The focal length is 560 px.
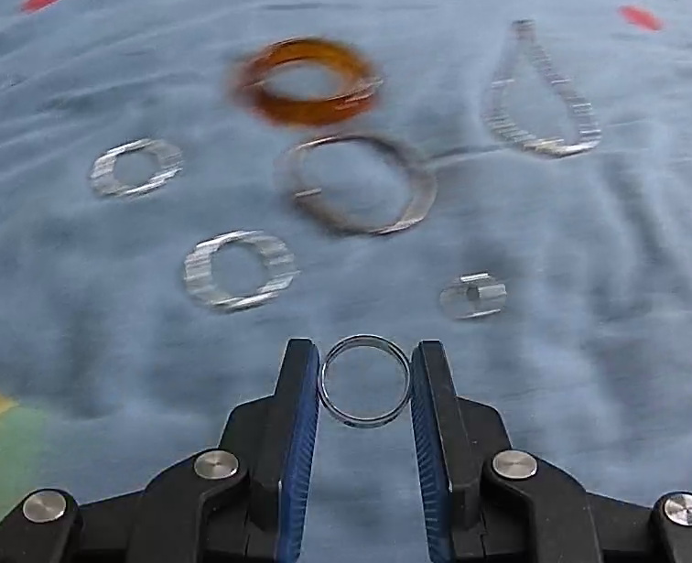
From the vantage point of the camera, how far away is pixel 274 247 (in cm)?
24.7

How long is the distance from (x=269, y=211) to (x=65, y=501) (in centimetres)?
19.7

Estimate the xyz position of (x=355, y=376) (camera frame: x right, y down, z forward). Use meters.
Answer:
(0.004, 0.036, 0.213)

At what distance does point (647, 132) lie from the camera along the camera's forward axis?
1.096ft

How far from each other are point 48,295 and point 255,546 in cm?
18.6

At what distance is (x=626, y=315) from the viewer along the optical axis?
0.788 feet

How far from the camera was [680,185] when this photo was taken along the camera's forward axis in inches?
11.89

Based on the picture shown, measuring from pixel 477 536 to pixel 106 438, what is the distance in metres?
0.157

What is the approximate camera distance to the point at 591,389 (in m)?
0.219

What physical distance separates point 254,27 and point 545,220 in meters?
0.228

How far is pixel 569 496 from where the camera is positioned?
0.240ft

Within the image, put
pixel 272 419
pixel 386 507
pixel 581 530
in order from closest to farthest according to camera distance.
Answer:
pixel 581 530 < pixel 272 419 < pixel 386 507

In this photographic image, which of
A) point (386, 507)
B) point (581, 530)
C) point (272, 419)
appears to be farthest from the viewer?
point (386, 507)

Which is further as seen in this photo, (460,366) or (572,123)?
(572,123)

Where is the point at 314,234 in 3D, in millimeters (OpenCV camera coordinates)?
(-14, -21, 254)

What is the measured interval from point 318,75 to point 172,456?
232 millimetres

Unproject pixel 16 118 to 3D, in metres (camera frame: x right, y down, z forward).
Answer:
(-0.189, -0.087, 0.272)

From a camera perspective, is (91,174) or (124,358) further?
(91,174)

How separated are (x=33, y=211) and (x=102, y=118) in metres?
0.073

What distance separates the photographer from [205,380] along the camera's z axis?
0.682ft

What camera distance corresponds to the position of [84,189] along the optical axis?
249mm

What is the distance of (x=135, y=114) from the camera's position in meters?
0.283

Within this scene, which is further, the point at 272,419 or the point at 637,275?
the point at 637,275
